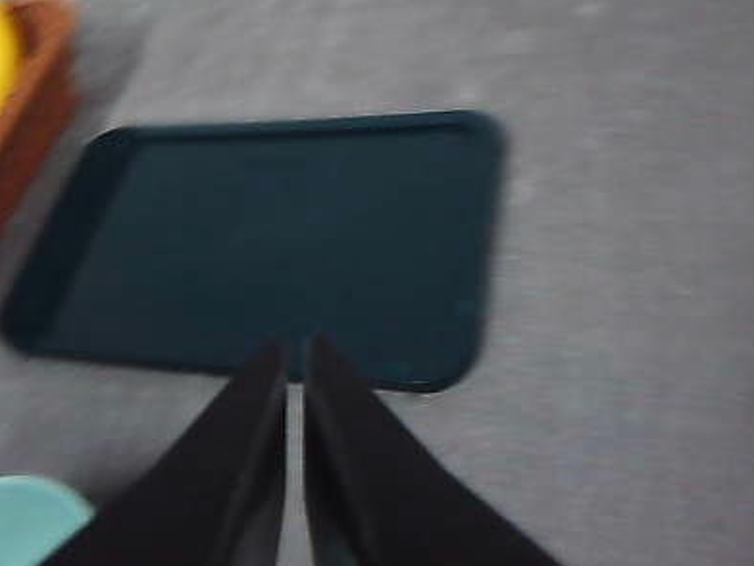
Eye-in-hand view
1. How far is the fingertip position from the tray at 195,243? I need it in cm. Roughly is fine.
35 centimetres
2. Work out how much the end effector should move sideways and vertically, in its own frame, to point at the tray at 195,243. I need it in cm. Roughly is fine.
5 centimetres left, then 14 centimetres down
